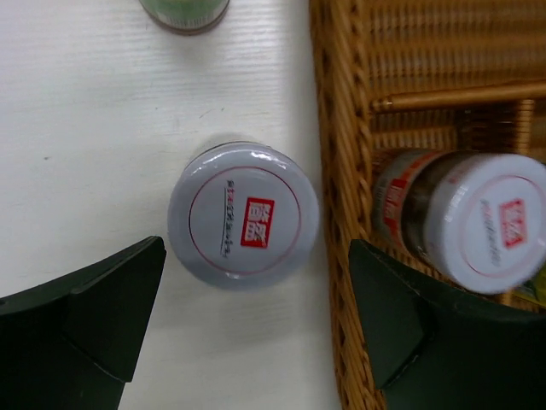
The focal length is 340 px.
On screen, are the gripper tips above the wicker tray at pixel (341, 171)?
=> No.
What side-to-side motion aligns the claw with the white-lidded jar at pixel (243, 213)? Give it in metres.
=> 0.004 meters left.
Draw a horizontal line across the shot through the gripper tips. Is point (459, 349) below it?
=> Yes.
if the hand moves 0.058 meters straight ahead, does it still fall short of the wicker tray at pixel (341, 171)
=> No.
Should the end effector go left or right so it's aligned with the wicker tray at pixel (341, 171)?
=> Easy: right.
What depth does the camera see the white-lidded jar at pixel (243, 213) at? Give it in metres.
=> Roughly 0.132 meters.
